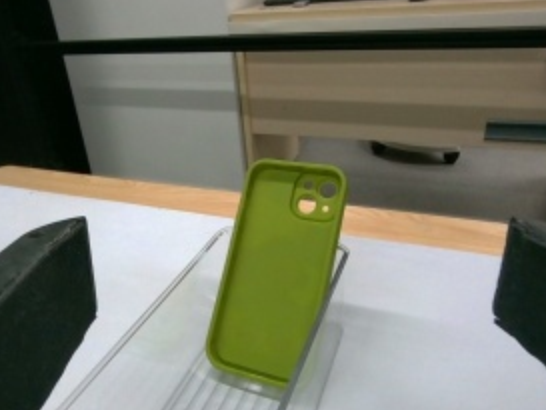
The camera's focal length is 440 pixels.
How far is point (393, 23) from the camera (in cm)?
121.8
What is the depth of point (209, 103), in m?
1.58
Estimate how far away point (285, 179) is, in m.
0.32
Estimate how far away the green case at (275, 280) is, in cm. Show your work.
Real span ≈ 15.1 cm
Endpoints: (252, 378), (303, 164)
Span in the image = √((303 - 252)² + (378 - 164)²) = 220 px
Depth = focal length × real span / span in the image = 440 × 15.1 / 220 = 30.2 cm
